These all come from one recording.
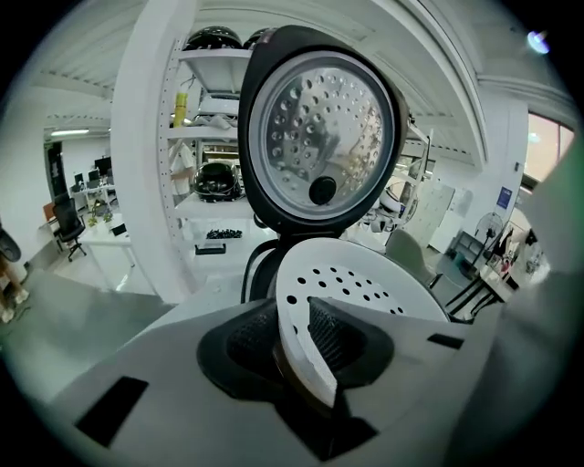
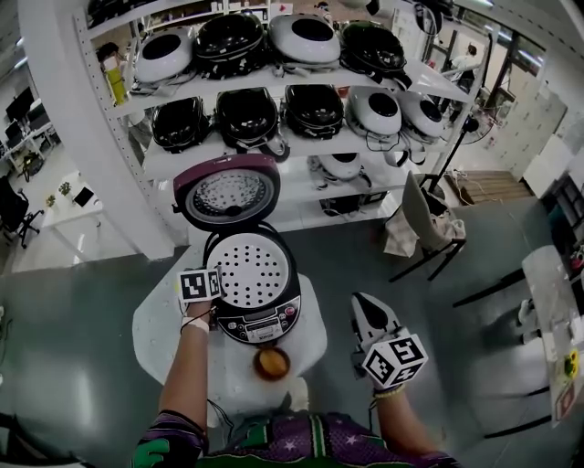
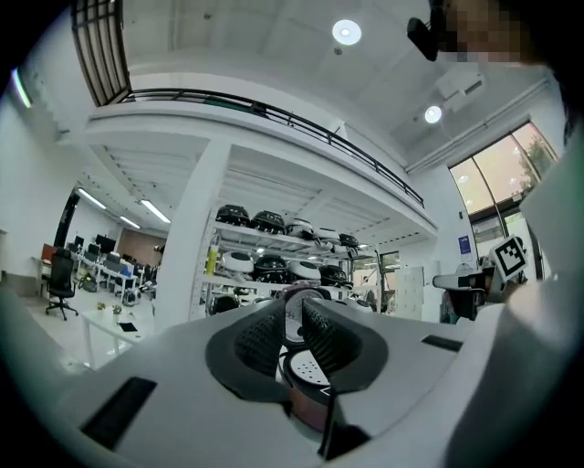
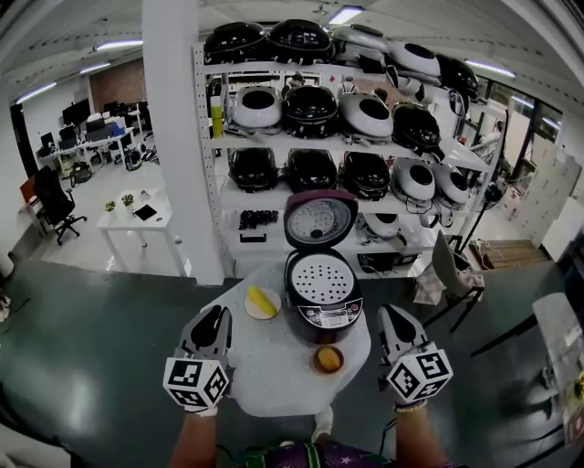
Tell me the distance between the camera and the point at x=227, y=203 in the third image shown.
about 2824 mm

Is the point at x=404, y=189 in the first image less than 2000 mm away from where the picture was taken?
no

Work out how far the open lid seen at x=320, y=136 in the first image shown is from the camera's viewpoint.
about 155 mm

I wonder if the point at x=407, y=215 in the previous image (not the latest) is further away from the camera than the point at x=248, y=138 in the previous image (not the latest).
yes

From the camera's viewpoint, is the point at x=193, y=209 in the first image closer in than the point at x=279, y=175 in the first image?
no

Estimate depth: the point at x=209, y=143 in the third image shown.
about 1063 mm

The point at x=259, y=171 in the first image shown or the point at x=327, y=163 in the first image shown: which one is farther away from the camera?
the point at x=327, y=163 in the first image shown

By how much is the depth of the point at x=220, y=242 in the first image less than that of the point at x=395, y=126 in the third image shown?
2181 mm

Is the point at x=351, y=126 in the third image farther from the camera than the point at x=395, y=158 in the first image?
yes

